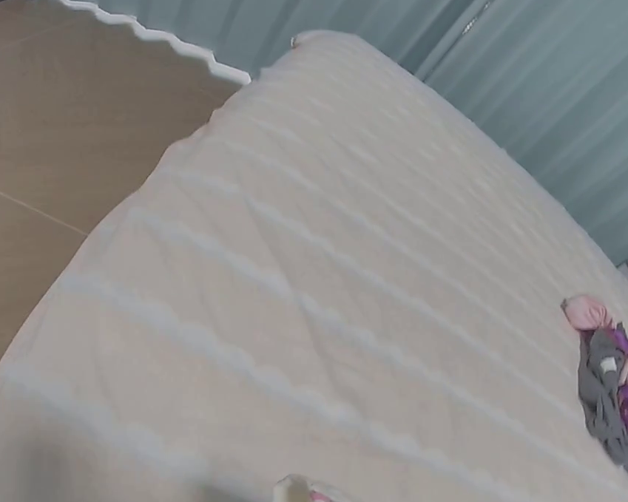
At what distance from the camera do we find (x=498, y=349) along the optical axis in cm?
40.0

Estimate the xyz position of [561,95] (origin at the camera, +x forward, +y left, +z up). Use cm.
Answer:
(127.5, -88.6, 62.6)

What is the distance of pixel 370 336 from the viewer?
12.18 inches

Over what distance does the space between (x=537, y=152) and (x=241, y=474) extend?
163.7 centimetres

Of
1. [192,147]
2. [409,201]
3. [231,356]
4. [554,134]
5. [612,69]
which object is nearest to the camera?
[231,356]

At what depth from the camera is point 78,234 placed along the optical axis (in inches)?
28.94

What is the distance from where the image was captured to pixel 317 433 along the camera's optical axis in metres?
0.224

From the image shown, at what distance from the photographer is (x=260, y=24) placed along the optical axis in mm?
1393

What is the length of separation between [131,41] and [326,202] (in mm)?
1462

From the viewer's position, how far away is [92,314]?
21.3 cm

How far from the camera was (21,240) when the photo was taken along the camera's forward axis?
659 millimetres

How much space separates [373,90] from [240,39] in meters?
0.913

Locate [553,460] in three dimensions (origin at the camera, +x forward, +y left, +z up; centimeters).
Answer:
(32.7, -26.4, -21.3)

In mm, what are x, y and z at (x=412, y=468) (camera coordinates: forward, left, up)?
(237, -71, -152)

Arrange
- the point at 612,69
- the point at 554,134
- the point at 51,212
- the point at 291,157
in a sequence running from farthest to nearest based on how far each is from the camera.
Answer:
1. the point at 554,134
2. the point at 612,69
3. the point at 51,212
4. the point at 291,157

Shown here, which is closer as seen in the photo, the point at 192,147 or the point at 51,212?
the point at 192,147

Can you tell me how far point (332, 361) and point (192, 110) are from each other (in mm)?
1194

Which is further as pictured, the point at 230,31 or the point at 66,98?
the point at 230,31

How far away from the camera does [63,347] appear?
19.1cm

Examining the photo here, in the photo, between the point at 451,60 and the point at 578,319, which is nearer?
the point at 578,319

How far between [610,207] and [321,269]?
5.718ft

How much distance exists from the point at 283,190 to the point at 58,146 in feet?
2.613

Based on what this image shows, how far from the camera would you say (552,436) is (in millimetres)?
352
